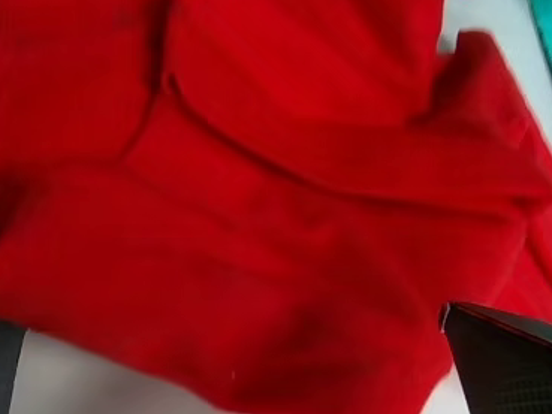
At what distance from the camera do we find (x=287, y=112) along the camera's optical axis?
0.532ft

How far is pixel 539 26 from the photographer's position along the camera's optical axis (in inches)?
17.48

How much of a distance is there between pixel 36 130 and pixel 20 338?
0.039 m

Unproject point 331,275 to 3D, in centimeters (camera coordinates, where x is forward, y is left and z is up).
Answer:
(14.3, -1.3, -1.7)

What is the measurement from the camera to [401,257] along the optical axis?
6.11 inches

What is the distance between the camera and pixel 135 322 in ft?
0.323

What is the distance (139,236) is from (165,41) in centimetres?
5.1

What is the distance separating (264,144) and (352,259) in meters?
0.036

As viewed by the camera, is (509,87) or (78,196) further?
(509,87)

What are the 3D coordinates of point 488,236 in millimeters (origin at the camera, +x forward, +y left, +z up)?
(172, -59, -9)

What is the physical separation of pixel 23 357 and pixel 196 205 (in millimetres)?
50

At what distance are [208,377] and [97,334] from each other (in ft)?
0.082

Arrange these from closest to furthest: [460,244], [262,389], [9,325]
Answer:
[9,325] → [262,389] → [460,244]

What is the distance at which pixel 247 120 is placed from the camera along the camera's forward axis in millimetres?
147

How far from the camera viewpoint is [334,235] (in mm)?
149

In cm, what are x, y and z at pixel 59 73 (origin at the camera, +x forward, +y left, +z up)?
(11.6, 4.4, 2.7)

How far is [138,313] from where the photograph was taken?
0.327ft

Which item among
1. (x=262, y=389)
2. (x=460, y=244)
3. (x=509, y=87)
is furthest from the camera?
(x=509, y=87)

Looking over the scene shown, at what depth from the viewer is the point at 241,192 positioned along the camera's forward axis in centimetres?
14.0

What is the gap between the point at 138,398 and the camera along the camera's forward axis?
110 mm

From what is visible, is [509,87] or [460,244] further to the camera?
[509,87]

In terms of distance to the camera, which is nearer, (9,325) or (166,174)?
(9,325)

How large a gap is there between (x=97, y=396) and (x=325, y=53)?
0.125m
